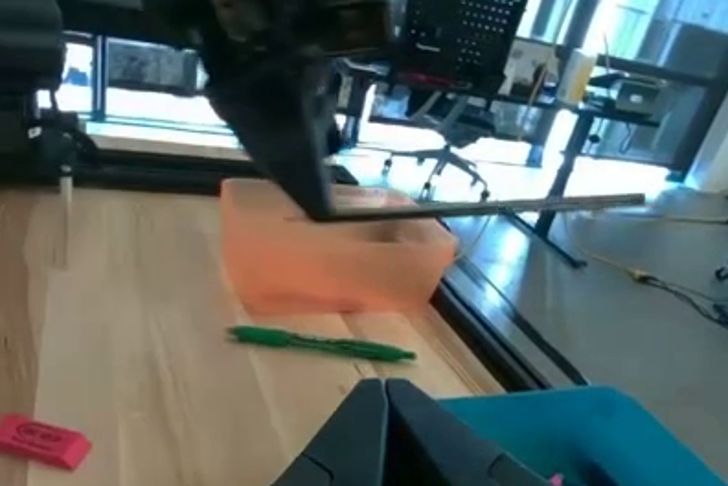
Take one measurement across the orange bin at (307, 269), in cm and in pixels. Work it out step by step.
True span ~ 19.1 cm
Edges: (223, 246), (455, 246)
Span in the image = 455 - 223 = 232 px
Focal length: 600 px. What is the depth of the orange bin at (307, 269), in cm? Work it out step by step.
Distance = focal length * true span / span in the image = 600 * 19.1 / 232 = 49.4 cm
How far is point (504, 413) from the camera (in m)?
0.331
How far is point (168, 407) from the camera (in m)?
0.355
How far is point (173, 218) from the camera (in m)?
0.581
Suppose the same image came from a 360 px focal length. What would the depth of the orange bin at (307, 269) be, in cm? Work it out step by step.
Distance = focal length * true span / span in the image = 360 * 19.1 / 232 = 29.6 cm
